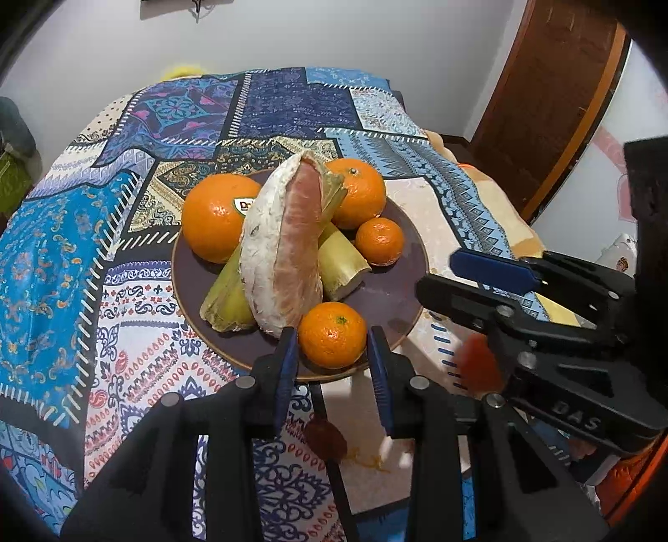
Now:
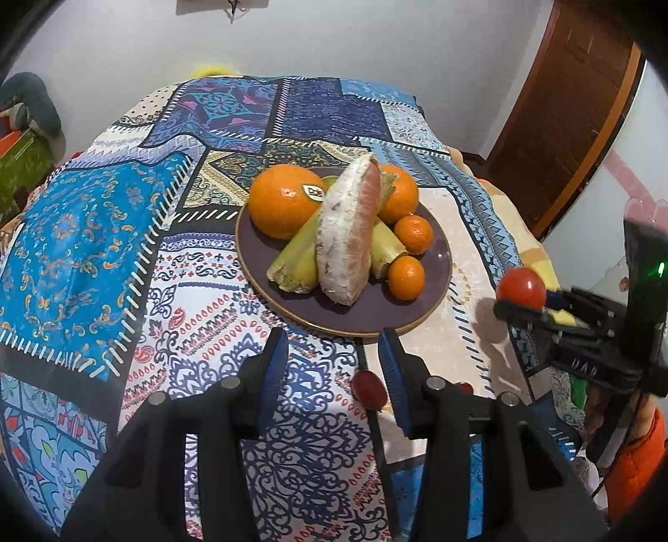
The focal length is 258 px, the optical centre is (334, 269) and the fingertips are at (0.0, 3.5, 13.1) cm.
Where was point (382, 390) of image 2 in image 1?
[341, 439]
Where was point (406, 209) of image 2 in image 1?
[370, 210]
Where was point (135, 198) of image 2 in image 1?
[84, 226]
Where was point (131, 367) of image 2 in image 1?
[88, 413]
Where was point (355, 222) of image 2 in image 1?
[282, 250]
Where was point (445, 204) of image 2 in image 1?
[422, 197]
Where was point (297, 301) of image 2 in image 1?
[241, 338]
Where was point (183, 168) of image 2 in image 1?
[129, 187]
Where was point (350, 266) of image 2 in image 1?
[283, 304]
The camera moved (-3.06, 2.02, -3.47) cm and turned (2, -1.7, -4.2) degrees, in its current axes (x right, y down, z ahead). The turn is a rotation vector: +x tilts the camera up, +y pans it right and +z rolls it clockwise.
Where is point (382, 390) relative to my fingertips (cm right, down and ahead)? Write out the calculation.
Match in image 1: (341, 439)
Lens distortion: too large to triangulate
Estimated depth ≈ 14.4 cm
Right of the camera ≈ 3.0 cm
Down from the camera ≈ 7.5 cm
Offset = (right, down, depth) − fingertips = (3.0, 7.5, 14.4) − (0.0, 3.5, 13.1) = (3.0, 4.0, 1.3) cm
Is that point where the fingertips would close? no
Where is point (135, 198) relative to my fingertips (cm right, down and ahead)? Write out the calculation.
Match in image 1: (84, 226)
Lens distortion: too large to triangulate
Estimated depth ≈ 20.4 cm
Right of the camera ≈ -21.0 cm
Down from the camera ≈ -7.5 cm
Offset = (right, down, depth) − fingertips = (-21.0, -7.5, 20.4) − (0.0, 3.5, 13.1) = (-21.0, -11.0, 7.3) cm
Is that point where the fingertips would close? no
